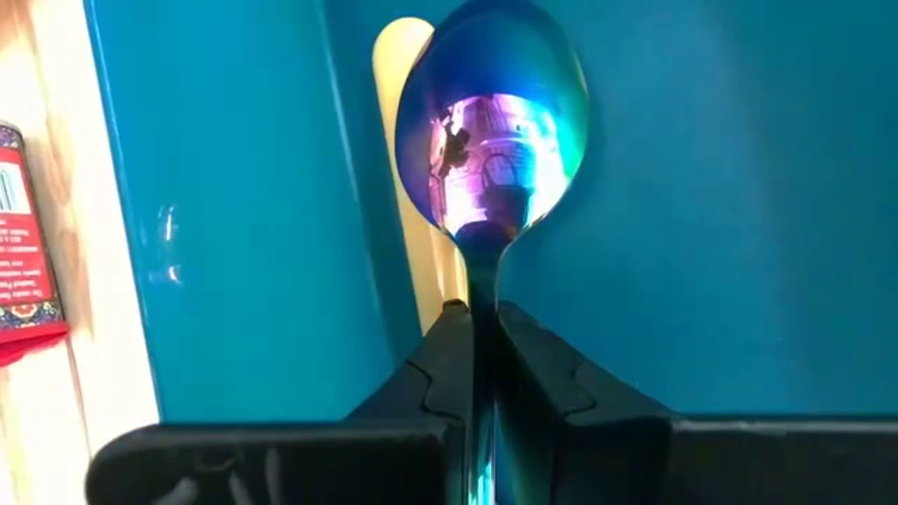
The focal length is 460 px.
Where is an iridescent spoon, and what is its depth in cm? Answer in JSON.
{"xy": [488, 126], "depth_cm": 9.4}
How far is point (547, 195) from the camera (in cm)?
9.5
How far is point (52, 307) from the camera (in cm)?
15.6
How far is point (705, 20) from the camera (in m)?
0.107
